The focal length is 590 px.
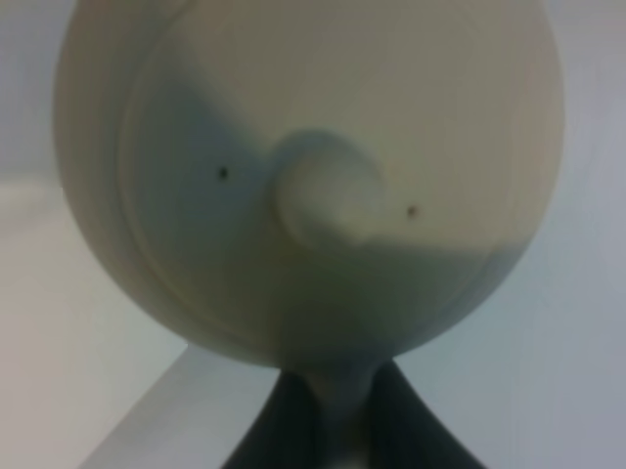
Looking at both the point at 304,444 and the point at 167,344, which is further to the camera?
the point at 167,344

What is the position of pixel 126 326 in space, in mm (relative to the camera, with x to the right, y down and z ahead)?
(-96, 46, 308)

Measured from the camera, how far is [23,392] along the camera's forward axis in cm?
28.6

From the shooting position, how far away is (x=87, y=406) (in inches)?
13.82

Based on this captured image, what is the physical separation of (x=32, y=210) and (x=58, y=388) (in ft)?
0.477

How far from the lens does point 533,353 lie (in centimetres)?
36.1

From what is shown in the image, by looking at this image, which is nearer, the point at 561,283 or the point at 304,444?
the point at 304,444

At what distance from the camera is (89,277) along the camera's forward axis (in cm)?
25.0

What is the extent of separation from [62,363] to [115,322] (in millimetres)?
31

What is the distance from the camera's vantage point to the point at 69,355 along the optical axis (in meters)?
0.290

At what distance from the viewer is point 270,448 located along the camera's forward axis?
8.5 cm

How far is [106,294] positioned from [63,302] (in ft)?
0.074

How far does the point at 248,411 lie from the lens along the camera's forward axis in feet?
1.419

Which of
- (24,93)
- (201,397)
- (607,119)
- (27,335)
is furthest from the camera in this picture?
(201,397)

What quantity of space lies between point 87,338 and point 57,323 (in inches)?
1.21

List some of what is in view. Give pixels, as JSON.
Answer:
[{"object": "brown teapot", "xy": [314, 186]}]

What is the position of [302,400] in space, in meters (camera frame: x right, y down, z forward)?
(-0.001, 0.027, 0.100)

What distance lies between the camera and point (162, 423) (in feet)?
1.450
